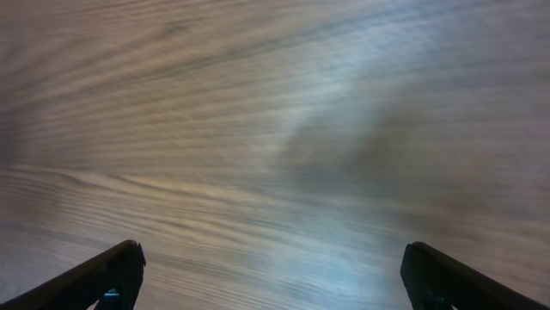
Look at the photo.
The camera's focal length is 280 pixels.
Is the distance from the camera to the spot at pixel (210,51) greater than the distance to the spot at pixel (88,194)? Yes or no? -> no
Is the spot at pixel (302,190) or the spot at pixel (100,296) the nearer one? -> the spot at pixel (100,296)
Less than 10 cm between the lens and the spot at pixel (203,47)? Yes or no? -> no
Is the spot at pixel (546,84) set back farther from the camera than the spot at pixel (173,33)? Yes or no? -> no
